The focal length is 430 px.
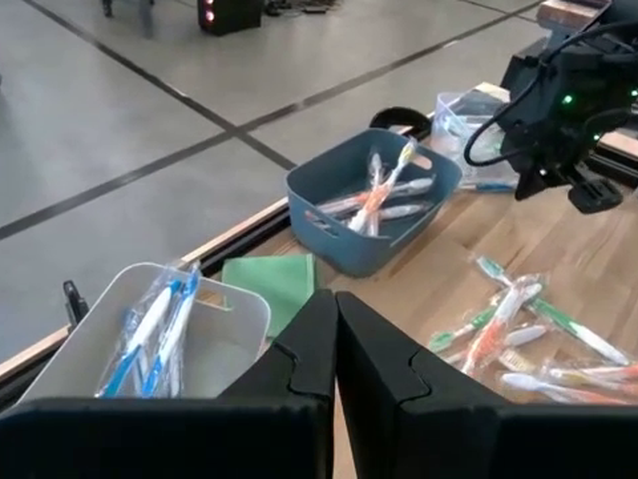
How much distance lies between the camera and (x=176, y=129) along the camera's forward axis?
227.9 centimetres

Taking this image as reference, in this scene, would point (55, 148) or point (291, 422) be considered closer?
point (291, 422)

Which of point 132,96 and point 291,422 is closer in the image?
point 291,422

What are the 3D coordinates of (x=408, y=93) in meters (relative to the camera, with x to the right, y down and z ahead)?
(0.584, -0.956, 2.869)

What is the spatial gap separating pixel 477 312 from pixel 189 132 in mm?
2094

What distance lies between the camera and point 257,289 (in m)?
0.450

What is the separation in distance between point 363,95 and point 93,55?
185.7cm

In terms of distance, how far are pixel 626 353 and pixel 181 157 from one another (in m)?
1.985

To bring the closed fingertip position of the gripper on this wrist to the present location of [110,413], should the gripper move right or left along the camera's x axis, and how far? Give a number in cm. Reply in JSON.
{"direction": "left", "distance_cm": 2.1}

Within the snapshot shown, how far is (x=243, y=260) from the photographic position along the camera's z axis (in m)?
0.476

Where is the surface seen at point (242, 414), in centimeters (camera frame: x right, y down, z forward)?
(-0.6, 1.4, 3.5)

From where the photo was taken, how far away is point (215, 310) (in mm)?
381

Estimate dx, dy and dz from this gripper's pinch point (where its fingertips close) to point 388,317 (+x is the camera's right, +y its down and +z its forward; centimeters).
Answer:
(7.0, 6.3, 35.3)

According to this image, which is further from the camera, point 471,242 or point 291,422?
point 471,242

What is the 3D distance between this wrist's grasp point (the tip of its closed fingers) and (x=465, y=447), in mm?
69

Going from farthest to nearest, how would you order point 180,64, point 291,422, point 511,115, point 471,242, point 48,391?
point 180,64, point 471,242, point 511,115, point 48,391, point 291,422

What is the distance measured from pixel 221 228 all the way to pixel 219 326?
140.5cm

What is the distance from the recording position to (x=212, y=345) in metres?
0.392

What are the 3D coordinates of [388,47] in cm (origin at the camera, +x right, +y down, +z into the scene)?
(55.3, -153.7, 348.3)

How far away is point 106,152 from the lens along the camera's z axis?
6.748 ft

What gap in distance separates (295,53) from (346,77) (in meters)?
0.490

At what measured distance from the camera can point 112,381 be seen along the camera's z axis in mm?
314

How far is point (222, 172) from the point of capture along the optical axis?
6.689ft

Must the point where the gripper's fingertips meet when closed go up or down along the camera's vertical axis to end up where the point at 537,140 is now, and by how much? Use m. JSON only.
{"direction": "up", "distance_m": 0.130}

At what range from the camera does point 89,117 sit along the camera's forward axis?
2279mm

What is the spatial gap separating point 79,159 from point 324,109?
1395 mm

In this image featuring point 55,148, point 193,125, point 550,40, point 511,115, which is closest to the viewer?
point 511,115
